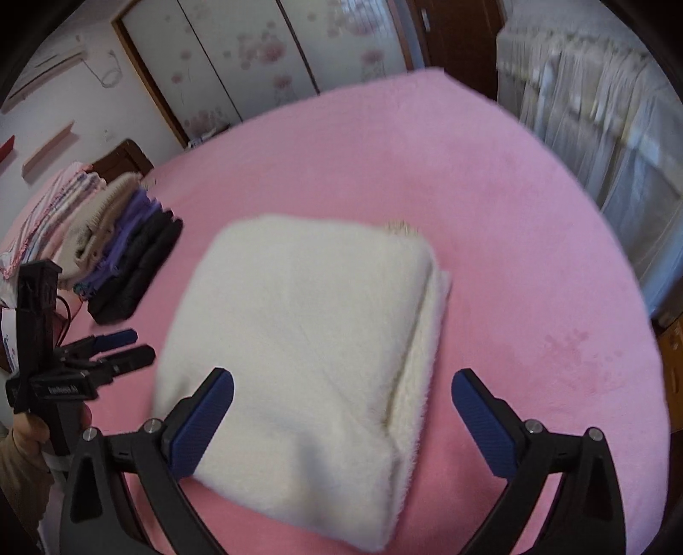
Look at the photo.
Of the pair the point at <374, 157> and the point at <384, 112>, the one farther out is the point at <384, 112>.
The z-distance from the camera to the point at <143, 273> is 18 inches.
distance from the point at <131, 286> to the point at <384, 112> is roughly 30 inches
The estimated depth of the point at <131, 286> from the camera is 17 inches.
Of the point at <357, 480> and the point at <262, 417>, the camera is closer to the point at <357, 480>.
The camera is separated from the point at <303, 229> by 10 inches.
